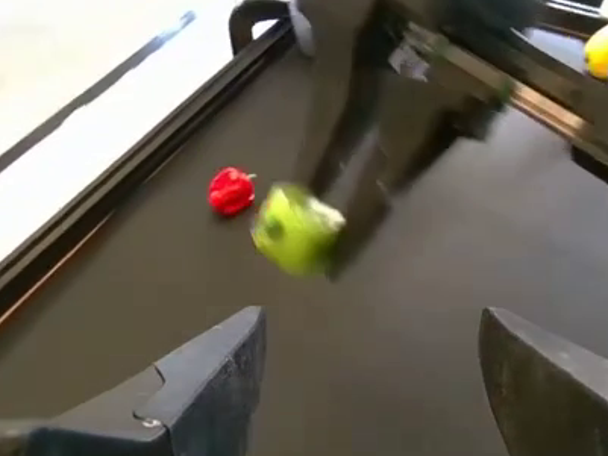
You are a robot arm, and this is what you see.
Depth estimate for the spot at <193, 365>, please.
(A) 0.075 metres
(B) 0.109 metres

A

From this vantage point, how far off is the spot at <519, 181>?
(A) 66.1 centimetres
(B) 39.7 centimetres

B

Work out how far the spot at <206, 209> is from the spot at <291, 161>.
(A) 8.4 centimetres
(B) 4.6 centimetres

A

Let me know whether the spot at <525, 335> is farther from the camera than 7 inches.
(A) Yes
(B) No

B

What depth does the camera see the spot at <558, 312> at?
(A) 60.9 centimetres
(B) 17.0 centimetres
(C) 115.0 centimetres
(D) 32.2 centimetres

D

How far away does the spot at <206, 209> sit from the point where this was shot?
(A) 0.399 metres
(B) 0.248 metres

A

